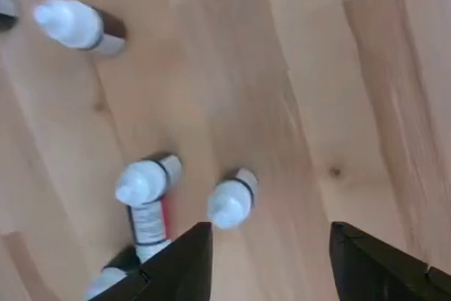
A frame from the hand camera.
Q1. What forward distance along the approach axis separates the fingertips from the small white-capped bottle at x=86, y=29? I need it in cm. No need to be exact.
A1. 5 cm ahead.

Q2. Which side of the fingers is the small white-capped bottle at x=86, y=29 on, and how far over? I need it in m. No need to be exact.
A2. It comes to 0.07 m left.

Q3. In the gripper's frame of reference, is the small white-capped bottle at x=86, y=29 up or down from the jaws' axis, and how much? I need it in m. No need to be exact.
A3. It's 0.06 m up in the gripper's frame.

